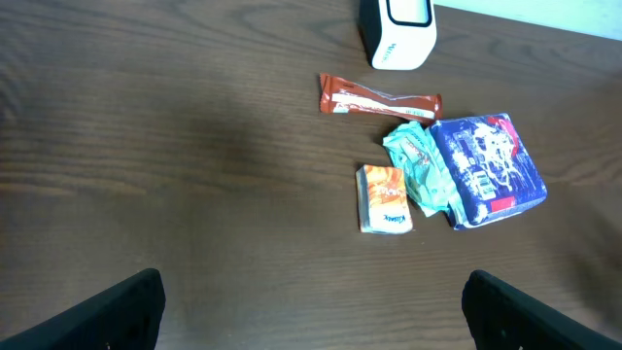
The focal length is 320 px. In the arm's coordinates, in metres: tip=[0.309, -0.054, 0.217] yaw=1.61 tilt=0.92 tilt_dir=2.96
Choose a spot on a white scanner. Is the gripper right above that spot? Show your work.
White scanner: pixel (396, 20)
Where the gripper would land: (240, 309)
Offset right in the image: about 0.152 m
Offset up in the image: about 0.343 m
Image right, in the arm's axes = (cos(yaw), sin(yaw)) = (cos(1.61), sin(1.61)) = (-0.039, 0.999)
Image up, in the arm's axes = (-sin(yaw), cos(yaw)) = (-0.999, -0.039)
Move = offset right * image right + offset up * image up = 0.152 * (-0.039, 0.999) + 0.343 * (-0.999, -0.039) = (-0.349, 0.138) m
New position = tip + move = (0.309, -0.054) + (-0.349, 0.138) = (-0.040, 0.084) m
Length of the move = sqrt((-0.349)^2 + 0.138^2) = 0.375 m
Lined up (within 0.02 m)? 0.375 >= 0.02, so no
